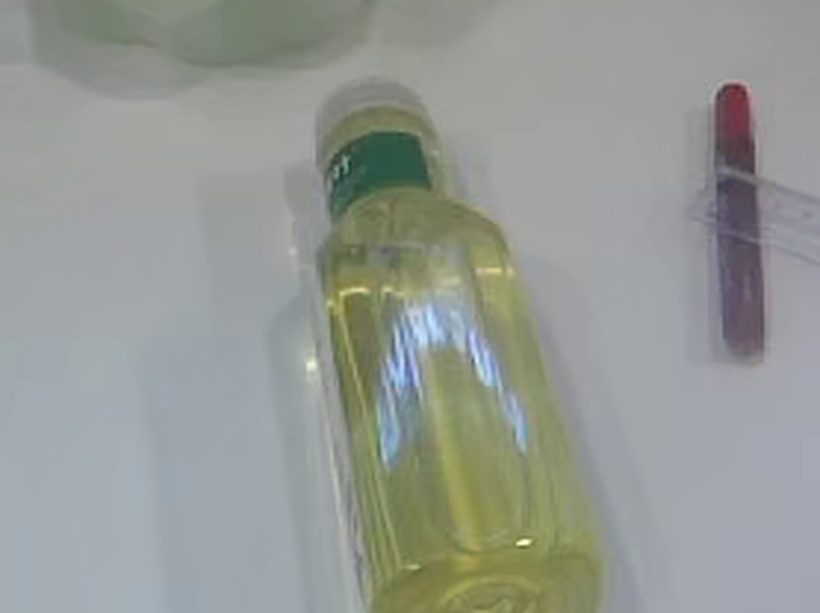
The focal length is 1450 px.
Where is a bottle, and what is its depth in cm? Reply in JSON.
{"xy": [476, 531], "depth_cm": 36.4}
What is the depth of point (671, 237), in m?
0.504
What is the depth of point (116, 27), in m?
0.568
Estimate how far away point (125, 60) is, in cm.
56.5
